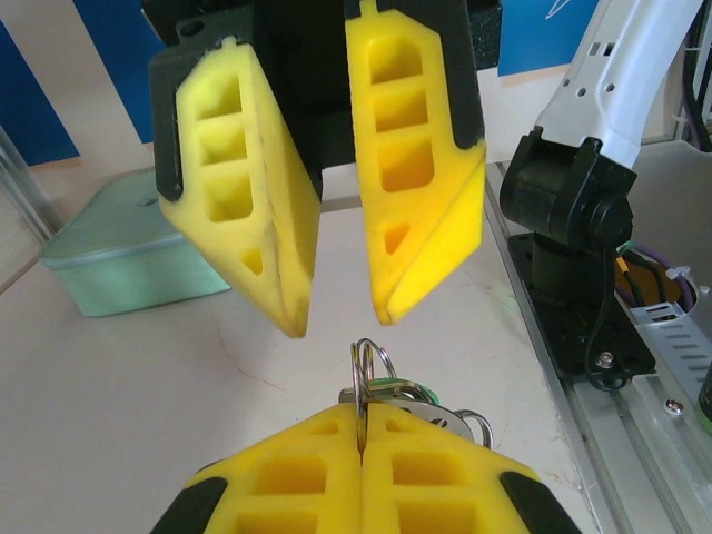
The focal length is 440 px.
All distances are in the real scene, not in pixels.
Point <108, 454> and point <662, 473> sit about 41.2 cm from each other.
In camera coordinates, point <198, 354> has a depth of 44.5 cm.
The estimated distance from point <48, 278> to point <22, 338> is 14.6 cm.
Looking at point <108, 454> and point <662, 473>, what sits nearer the lens is point <662, 473>.
Point <48, 278> sits 65.1 cm from the camera.
Between point <665, 145> and point <395, 73>, the nearer to the camera turns out to be point <395, 73>.
From the look of it, point <22, 338> is 53.5 cm from the camera.
A straight line from point <198, 354> to point <395, 73> would be 41.0 cm long.
